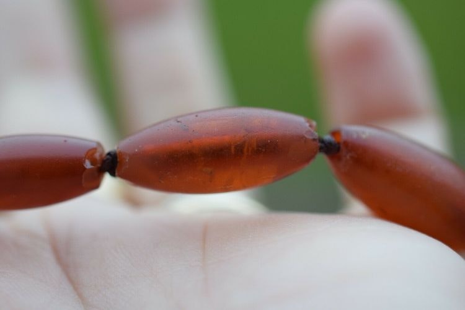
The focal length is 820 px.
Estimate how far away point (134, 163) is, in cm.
12.4
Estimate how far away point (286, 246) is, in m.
0.119
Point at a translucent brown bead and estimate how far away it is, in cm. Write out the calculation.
Position in the image: (218, 150)
Endpoints: (118, 162), (317, 139)
Span in pixels = √((317 − 118)² + (162 − 139)²) = 200 px
Real span ≈ 3.0 cm
Distance from the camera = focal length × real span / span in pixels = 820 × 3.0 / 200 = 12.3 cm
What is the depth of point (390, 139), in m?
0.129
